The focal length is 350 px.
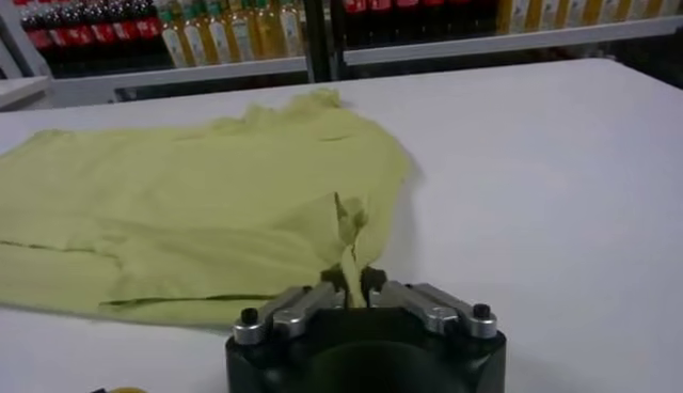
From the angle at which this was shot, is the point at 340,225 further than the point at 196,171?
No

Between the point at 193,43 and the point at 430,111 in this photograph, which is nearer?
the point at 430,111

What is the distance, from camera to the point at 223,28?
101.2cm

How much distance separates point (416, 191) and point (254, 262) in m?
0.150

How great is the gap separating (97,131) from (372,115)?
0.395m

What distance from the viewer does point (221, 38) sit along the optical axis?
3.371 ft

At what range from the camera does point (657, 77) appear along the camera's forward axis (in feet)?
3.293

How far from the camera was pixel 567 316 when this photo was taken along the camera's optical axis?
0.200 metres

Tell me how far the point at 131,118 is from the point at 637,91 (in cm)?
69.8

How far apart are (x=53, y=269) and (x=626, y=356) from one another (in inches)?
15.04

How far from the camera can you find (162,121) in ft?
1.702

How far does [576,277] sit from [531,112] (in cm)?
25.8

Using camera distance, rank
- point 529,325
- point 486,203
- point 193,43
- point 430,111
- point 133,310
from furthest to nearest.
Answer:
point 193,43
point 430,111
point 486,203
point 133,310
point 529,325

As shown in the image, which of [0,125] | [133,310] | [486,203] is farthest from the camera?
[0,125]

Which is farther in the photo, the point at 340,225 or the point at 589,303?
the point at 340,225

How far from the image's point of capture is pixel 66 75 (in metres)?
1.116

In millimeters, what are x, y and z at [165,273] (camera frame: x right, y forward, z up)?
(-129, 253, -53)

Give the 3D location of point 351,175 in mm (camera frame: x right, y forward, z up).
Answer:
(6, 339, 24)

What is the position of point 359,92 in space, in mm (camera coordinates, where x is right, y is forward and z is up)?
(20, 524, 160)

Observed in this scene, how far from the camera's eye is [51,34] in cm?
104.9

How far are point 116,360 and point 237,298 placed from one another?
0.257 feet

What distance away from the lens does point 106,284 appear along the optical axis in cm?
25.2

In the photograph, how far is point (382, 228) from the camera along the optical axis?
0.272 metres
